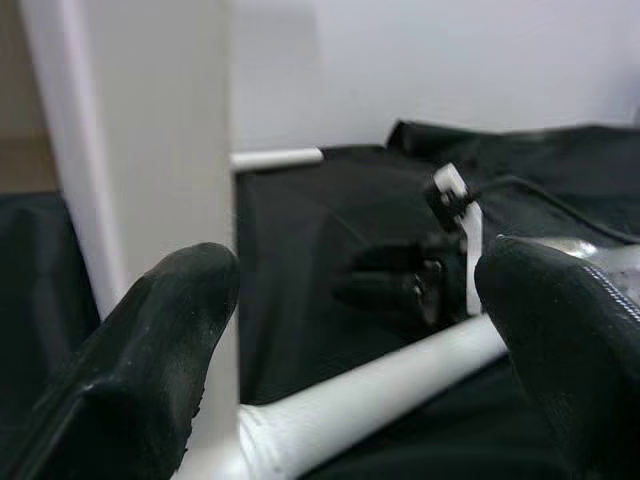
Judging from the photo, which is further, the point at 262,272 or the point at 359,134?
the point at 359,134

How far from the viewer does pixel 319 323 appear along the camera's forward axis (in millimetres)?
312

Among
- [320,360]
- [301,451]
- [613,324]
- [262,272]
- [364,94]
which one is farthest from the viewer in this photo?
[364,94]

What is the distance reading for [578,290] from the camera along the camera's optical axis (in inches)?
2.67

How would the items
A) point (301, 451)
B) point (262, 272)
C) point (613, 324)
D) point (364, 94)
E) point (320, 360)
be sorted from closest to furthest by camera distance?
point (613, 324) → point (301, 451) → point (320, 360) → point (262, 272) → point (364, 94)

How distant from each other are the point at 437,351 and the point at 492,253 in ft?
0.619

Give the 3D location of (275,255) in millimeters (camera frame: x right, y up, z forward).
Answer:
(-48, -19, 402)

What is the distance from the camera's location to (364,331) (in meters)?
0.304

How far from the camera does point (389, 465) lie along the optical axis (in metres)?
0.213

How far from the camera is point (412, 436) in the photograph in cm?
23.0

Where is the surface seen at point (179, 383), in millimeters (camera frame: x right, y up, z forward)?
(-24, -25, 67)

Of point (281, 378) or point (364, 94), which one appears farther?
point (364, 94)

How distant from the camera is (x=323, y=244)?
1.394ft

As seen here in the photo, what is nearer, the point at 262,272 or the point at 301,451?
the point at 301,451

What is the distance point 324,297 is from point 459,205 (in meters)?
0.132

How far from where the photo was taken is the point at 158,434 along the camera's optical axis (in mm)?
62

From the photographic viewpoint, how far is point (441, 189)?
0.977 ft

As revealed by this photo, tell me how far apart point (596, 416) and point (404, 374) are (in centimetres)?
19.5

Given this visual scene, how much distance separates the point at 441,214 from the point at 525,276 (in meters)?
0.231

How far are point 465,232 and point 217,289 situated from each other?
0.797ft

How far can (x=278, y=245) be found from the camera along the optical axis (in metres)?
0.421

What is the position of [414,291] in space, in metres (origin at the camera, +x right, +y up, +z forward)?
(0.065, -0.040, 0.293)
